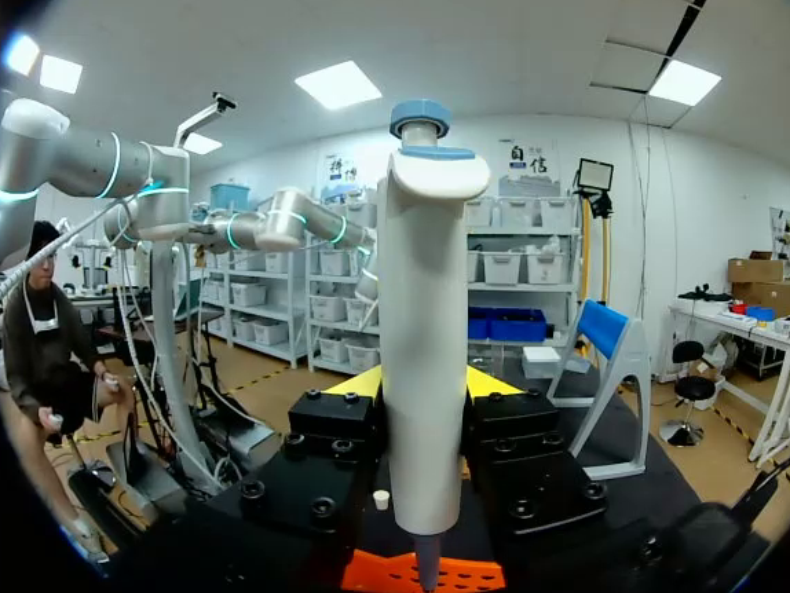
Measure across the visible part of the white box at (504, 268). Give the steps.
Physical span ≈ 25.1 cm
Endpoints: (485, 268), (519, 268)
Span in the image = 519 − 485 = 34 px
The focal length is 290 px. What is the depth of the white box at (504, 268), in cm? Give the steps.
Depth = focal length × physical span / span in the image = 290 × 25.1 / 34 = 214.1 cm
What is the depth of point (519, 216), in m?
2.12
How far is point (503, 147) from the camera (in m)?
2.63
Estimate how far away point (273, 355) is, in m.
2.88
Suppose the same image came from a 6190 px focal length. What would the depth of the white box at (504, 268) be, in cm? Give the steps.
Depth = focal length × physical span / span in the image = 6190 × 25.1 / 34 = 4569.7 cm
